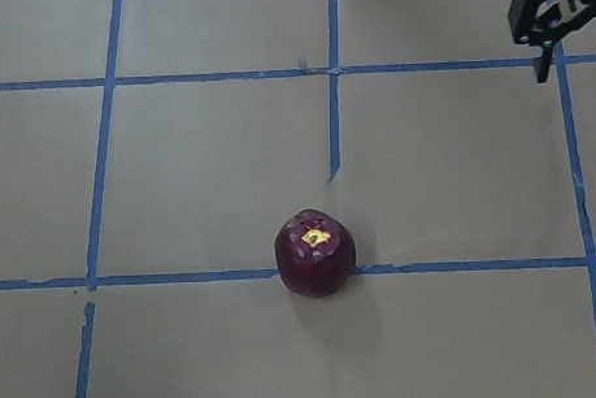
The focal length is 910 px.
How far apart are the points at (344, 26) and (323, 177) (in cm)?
19.2
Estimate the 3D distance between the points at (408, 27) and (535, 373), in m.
0.41
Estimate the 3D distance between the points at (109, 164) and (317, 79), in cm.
24.0
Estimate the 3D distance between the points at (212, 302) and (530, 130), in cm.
37.3
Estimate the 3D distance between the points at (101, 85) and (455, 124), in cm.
38.5
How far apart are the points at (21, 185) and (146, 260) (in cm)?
16.5
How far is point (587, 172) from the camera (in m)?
0.91
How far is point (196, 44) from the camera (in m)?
1.00
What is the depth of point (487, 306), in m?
0.86
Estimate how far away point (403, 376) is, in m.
0.84
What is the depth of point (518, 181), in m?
0.91
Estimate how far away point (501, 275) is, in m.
0.87
